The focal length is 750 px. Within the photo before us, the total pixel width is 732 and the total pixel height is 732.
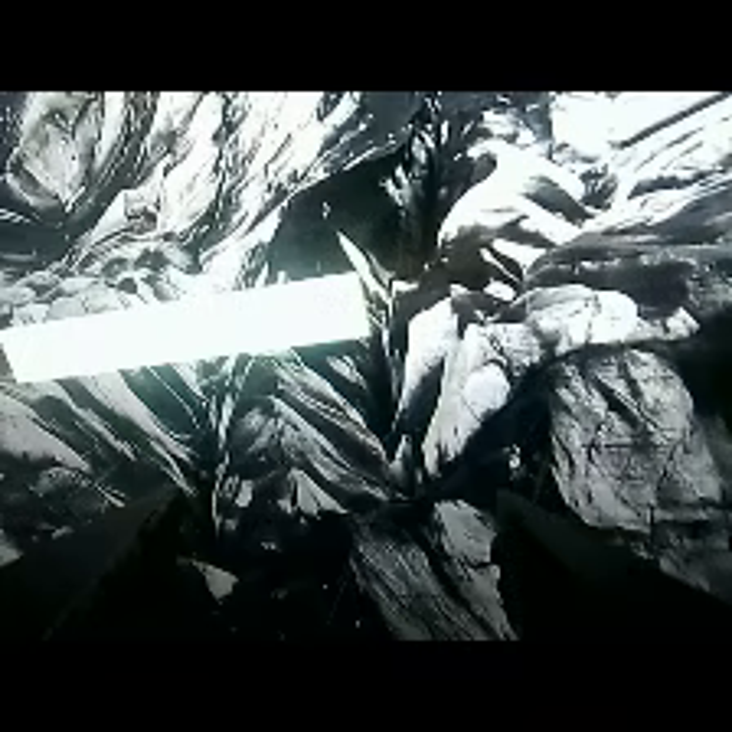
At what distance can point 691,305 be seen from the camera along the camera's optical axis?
28.7 cm

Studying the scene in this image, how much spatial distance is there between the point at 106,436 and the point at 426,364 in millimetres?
161

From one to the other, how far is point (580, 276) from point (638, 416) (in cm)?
6.3

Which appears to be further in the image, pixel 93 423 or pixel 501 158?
pixel 93 423

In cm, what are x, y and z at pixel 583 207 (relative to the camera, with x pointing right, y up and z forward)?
(9.9, 7.5, 28.3)

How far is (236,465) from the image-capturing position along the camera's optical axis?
14.00 inches

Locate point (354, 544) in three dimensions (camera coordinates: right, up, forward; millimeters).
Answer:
(17, -65, 356)

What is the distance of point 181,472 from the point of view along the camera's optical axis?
0.364 m

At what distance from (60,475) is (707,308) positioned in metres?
0.304

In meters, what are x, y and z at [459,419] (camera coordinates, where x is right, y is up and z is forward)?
(0.060, -0.006, 0.324)

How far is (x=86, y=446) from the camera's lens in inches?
14.63

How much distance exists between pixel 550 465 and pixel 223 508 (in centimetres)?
15.4

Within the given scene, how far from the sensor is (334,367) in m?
0.328

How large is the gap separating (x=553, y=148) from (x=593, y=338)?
0.075 meters

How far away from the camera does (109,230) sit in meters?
0.333

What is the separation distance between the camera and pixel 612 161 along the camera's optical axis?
0.900ft

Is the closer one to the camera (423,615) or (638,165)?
(638,165)

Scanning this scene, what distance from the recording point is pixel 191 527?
1.228 feet

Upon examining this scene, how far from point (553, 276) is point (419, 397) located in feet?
0.242

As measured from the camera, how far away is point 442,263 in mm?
303
